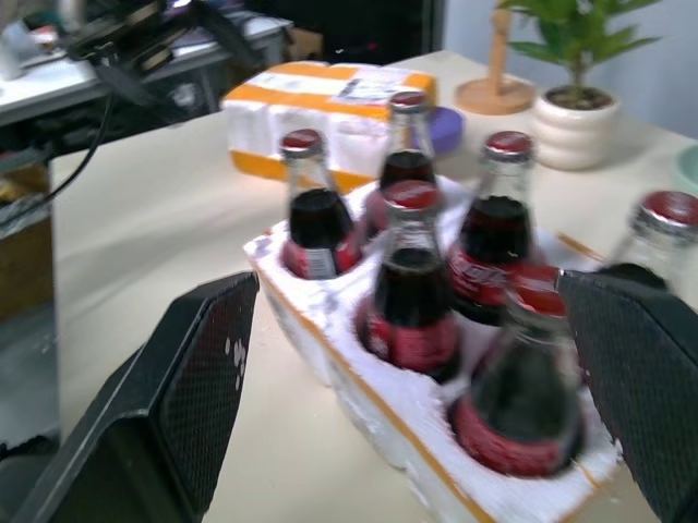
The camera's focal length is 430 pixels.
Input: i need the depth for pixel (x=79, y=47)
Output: Somewhere near 26.1 centimetres.
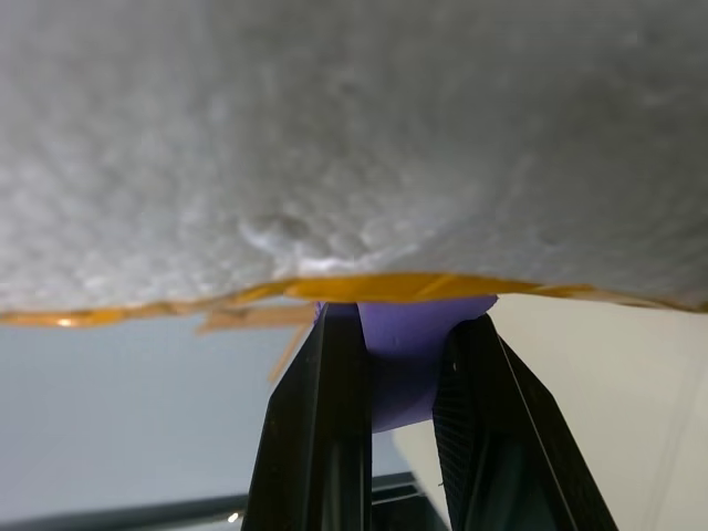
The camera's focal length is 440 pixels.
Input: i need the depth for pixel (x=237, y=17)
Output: Somewhere near 4.5 centimetres.
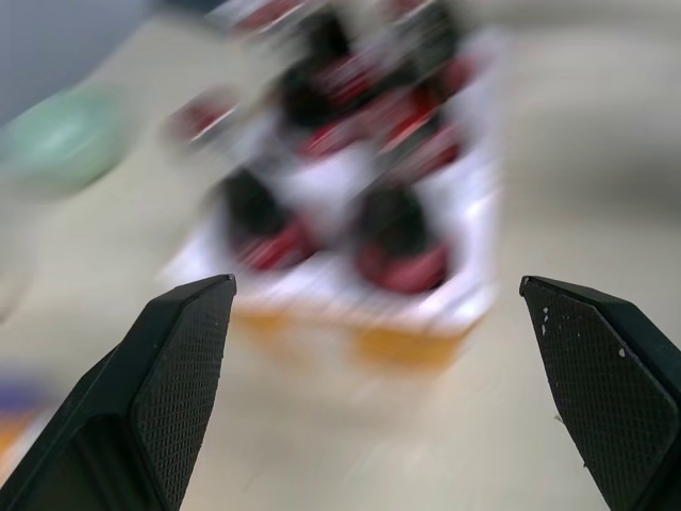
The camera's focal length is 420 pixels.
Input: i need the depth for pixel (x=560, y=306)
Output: Somewhere near 8.6 centimetres.
